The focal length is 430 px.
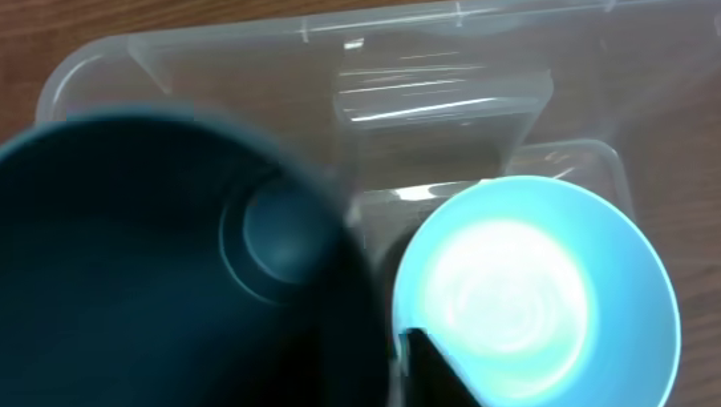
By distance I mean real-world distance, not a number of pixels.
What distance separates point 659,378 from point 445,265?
0.10 meters

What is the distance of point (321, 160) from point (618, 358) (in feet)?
0.55

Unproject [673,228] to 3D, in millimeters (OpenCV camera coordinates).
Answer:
(190, 15, 258)

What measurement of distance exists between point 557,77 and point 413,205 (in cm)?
11.3

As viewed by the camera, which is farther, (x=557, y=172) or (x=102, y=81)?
(x=557, y=172)

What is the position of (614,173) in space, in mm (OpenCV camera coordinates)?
(156, -18, 261)

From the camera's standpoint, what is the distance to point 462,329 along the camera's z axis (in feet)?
0.69

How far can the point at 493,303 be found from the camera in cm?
21.3

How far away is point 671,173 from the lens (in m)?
0.26

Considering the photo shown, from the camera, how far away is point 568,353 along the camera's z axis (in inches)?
8.11

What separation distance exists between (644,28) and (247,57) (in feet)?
0.47

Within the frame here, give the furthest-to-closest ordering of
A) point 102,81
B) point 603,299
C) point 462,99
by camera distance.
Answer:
point 603,299 → point 462,99 → point 102,81

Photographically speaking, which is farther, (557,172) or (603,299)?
(557,172)

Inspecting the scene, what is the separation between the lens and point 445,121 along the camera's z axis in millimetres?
187

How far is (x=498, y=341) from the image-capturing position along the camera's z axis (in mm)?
210

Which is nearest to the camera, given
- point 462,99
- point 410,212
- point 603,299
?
point 462,99

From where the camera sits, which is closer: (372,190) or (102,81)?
(102,81)

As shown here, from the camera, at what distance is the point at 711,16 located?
0.15 m

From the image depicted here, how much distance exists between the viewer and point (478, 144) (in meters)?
0.21

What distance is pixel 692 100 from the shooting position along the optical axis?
0.27 meters

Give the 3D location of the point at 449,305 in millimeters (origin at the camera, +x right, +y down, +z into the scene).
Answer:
(44, 50, 212)

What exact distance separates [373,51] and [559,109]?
0.362ft

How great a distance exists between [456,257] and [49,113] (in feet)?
0.57
